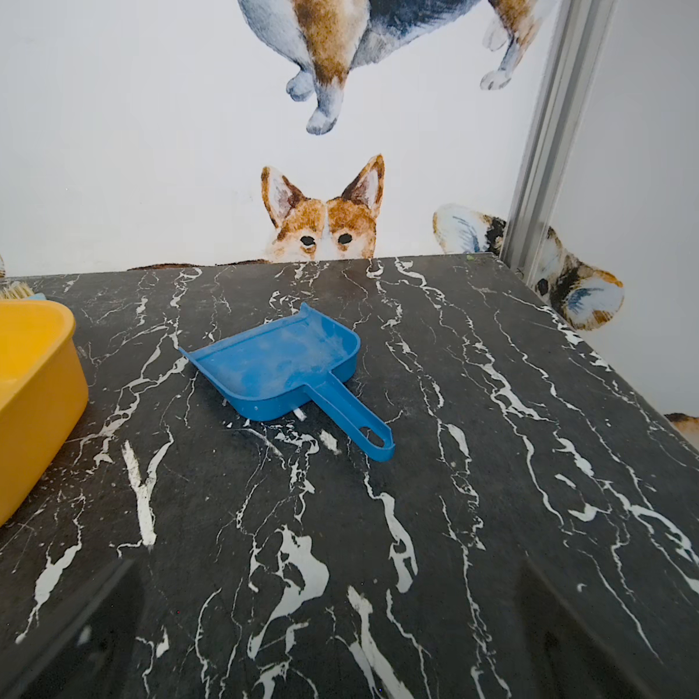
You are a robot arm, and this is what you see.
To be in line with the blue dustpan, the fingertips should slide 3.8 cm left.
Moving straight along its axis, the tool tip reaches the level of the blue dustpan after 21.6 cm.
